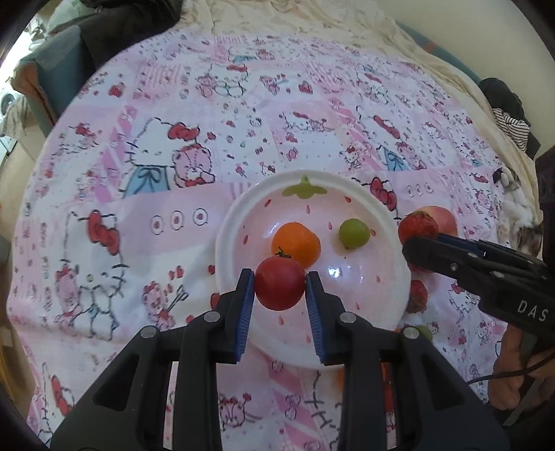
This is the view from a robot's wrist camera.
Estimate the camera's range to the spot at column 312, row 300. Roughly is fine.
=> About 93 mm from the camera.
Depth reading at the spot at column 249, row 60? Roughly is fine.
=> Depth: 344 mm.
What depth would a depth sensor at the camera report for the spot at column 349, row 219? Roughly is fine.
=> Roughly 233 mm.
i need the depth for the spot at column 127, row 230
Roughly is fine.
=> It's 164 mm away.
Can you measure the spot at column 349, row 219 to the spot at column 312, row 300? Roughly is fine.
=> Estimated: 159 mm.
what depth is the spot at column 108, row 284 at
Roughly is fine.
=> That's 147 mm.
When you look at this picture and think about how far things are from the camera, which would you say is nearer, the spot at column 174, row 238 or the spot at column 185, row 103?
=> The spot at column 174, row 238, it seems.
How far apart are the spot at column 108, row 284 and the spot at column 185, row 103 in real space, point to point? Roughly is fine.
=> ~255 mm
